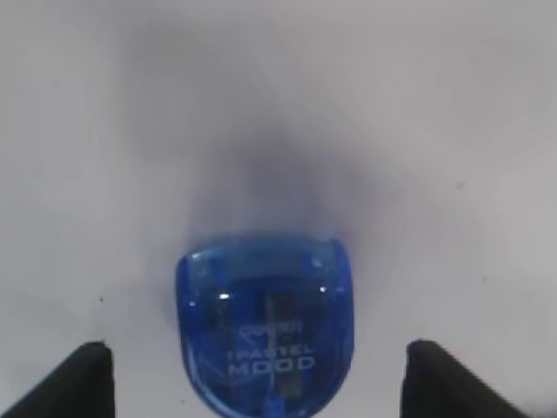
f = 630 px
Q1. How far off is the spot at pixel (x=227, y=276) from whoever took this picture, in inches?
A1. 4.9 in

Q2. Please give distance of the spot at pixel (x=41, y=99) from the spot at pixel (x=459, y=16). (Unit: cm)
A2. 8.3 cm

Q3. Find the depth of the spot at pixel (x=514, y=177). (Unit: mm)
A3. 138 mm

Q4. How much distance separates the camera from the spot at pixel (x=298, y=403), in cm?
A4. 12.9 cm

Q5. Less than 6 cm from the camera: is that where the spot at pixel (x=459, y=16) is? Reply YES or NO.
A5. NO

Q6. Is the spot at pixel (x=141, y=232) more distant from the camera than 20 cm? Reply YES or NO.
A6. NO

